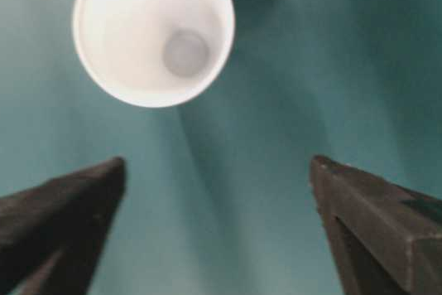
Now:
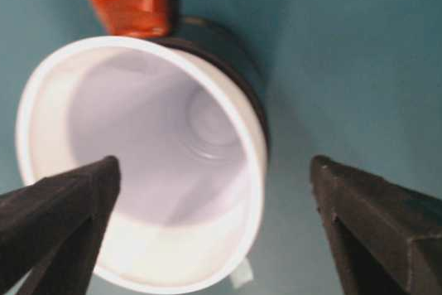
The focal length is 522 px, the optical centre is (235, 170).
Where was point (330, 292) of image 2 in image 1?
[285, 87]
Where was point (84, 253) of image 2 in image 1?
on the gripper
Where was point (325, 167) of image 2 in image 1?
on the gripper
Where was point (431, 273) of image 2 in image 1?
on the gripper
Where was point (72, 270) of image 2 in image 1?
on the gripper
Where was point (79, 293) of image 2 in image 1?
on the gripper
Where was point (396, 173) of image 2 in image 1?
out of view
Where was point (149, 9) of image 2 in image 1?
out of view
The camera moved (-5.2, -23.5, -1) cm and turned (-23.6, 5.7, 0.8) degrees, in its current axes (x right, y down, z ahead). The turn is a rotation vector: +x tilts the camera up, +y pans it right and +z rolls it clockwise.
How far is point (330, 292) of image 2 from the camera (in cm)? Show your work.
In image 1: (285, 87)
Lens distortion: small
Corrected for the turn = (285, 87) rotated by (23.6, -5.7, -0.8) degrees = (233, -164)
Parallax in y = -164 - 292 = -456 px
Pixels from centre = -164 - 170 = -334 px
Depth = (focal length * move down - pixels from centre * move ahead) / parallax = (522 * (-23.5) - (-334) * (-1)) / (-456) = (-12267 - 334) / (-456) = -12601 / (-456) = 27.6 cm
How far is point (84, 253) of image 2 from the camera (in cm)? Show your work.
In image 1: it moves with the camera, so can't triangulate
Estimated depth ~ 10.5 cm
